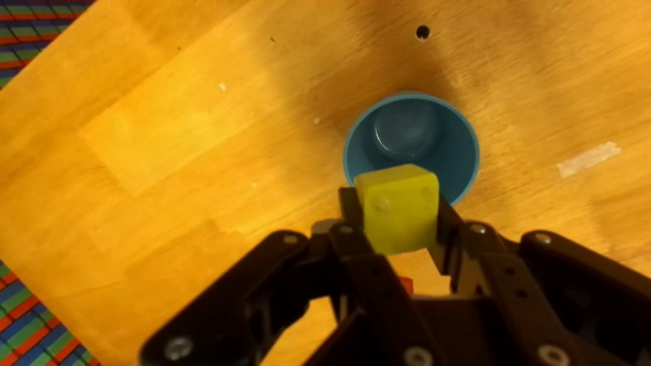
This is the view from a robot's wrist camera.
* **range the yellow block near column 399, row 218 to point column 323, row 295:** 4.2cm.
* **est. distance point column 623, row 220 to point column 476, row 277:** 27.7cm.
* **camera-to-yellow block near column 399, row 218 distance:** 14.4cm.
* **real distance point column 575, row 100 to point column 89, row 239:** 48.7cm.
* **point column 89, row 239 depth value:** 41.8cm.
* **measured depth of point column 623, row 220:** 30.3cm.
